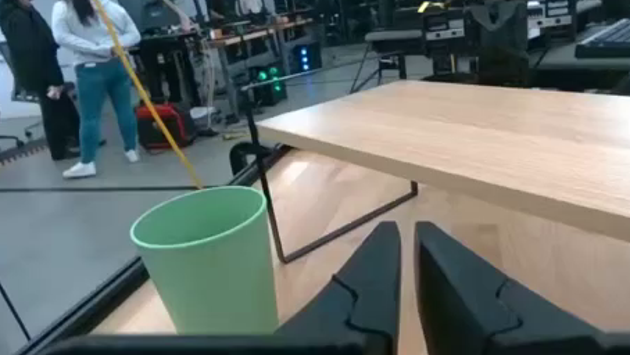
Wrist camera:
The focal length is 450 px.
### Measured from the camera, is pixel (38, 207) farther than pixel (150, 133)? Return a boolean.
False

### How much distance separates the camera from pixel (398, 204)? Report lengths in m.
~0.55 m.

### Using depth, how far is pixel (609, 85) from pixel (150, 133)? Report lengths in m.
~4.30 m.

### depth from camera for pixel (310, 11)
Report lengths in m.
~4.69 m.

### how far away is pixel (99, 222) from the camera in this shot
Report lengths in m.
~2.99 m.

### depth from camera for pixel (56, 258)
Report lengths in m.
~2.59 m.

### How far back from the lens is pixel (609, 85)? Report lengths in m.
~0.83 m.

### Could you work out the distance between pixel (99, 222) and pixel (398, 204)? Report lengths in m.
~2.85 m.

